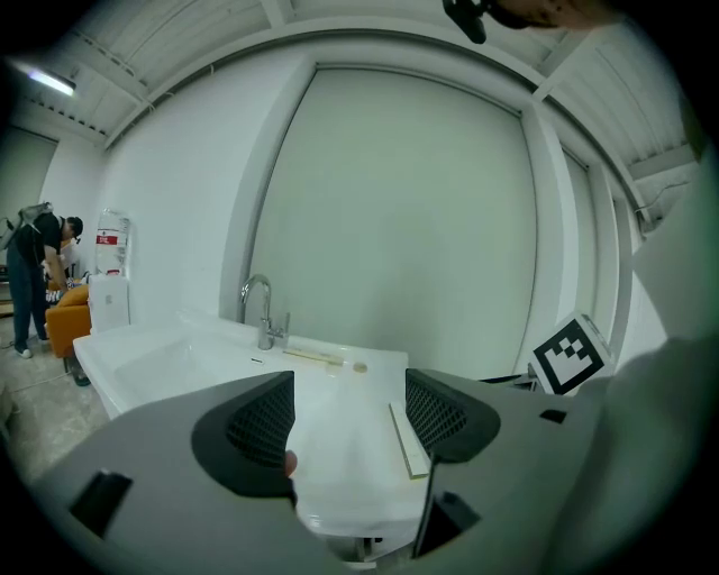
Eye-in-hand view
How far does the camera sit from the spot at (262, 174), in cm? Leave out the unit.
65.9
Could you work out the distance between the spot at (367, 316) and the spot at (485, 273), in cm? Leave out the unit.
60.4
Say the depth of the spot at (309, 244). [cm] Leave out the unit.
70.9
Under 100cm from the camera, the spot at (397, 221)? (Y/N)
Y.
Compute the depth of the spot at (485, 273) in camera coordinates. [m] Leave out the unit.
0.702
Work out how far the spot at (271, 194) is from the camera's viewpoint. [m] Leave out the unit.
0.701
